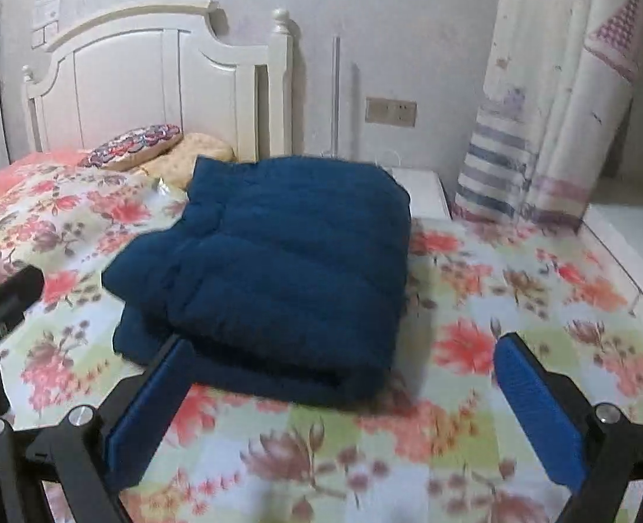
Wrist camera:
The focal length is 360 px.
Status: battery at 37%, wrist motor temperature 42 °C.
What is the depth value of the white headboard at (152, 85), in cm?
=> Along the camera's viewing axis, the white headboard at (152, 85) is 124 cm out.
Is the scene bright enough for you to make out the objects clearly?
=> Yes, the room is lit well enough to see the objects clearly.
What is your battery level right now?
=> My battery is at 37%.
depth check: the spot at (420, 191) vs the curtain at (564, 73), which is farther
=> As for the spot at (420, 191) and the curtain at (564, 73), the farther away is the spot at (420, 191).
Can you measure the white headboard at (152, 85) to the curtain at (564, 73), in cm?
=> Straight-line distance, the white headboard at (152, 85) to the curtain at (564, 73): 142 cm.
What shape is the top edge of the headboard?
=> Curved, like an arch
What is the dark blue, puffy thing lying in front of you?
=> It is a folded quilt or blanket.
